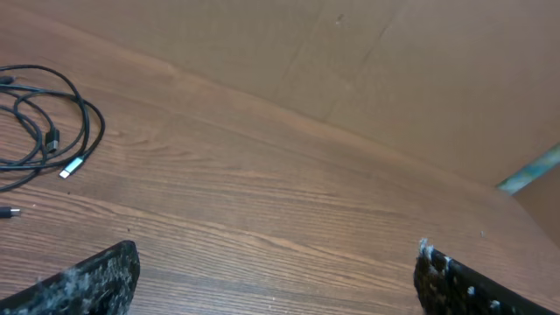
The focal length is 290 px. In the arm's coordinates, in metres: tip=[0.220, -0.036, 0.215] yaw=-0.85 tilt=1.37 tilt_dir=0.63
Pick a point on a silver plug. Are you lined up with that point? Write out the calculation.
Silver plug: at (72, 168)
Going straight down, the gripper lands: below the picture
Offset right in the picture: about -0.163 m
Offset up in the picture: about 0.193 m
Picture right, in the arm's axes = (cos(yaw), sin(yaw)) = (cos(-0.85), sin(-0.85)) = (0.660, -0.751)
Picture up, in the arm's axes = (-sin(yaw), cos(yaw)) = (0.751, 0.660)
Move = offset right * picture right + offset up * picture up = -0.163 * (0.660, -0.751) + 0.193 * (0.751, 0.660) = (0.037, 0.250) m
Target = tip + move = (0.220, -0.036) + (0.037, 0.250) = (0.257, 0.214) m
Distance to move = sqrt(0.037^2 + 0.250^2) = 0.253 m
Lined up (within 0.02 m)? 0.253 >= 0.02, so no
